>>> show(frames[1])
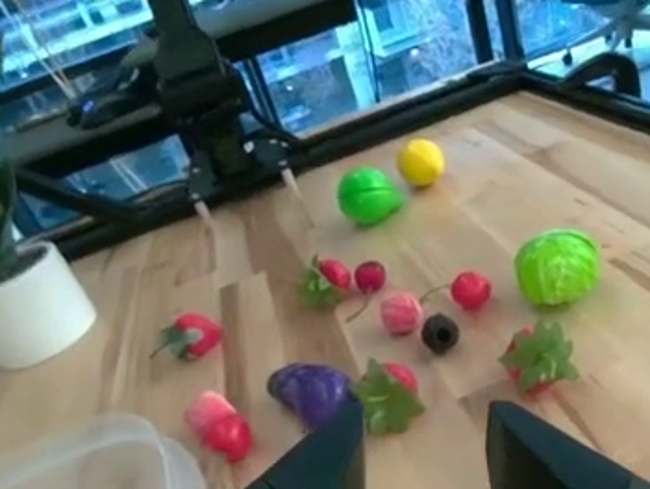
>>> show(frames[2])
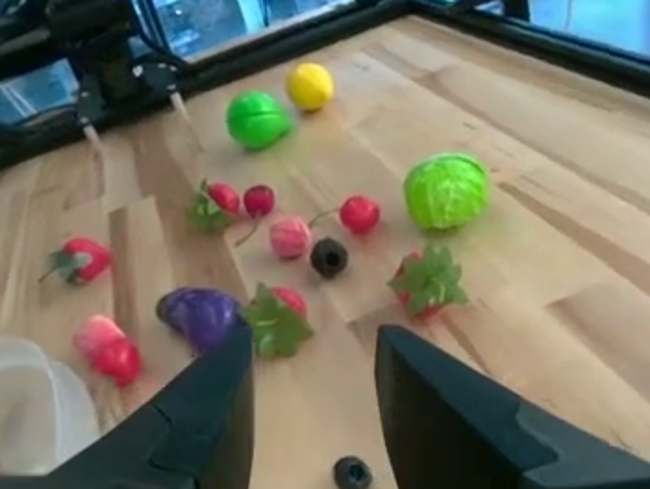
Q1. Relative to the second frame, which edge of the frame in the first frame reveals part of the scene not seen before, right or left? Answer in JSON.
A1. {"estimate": "left"}

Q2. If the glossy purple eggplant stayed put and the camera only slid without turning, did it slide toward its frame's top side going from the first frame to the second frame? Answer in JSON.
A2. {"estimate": "no"}

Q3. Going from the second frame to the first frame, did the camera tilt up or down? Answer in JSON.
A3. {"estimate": "up"}

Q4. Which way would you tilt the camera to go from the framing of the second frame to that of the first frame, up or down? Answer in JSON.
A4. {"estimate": "up"}

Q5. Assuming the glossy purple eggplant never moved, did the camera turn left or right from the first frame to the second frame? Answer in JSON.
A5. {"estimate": "right"}

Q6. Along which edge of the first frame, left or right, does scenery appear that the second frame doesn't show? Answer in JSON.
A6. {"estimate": "left"}

